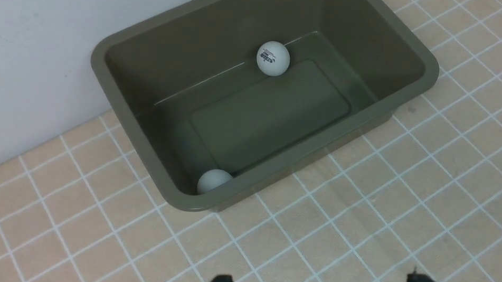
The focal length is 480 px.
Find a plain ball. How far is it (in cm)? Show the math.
Pixel: (272, 53)
Endpoints: (273, 41), (273, 76)
Apparent span = 76 - 41 = 35 px
Actual span ≈ 4.0 cm
Distance from the camera = focal length · actual span / apparent span = 480 · 4.0 / 35 = 54.9 cm
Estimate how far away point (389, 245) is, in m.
0.503
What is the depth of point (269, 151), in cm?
54.5
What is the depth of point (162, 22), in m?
0.500
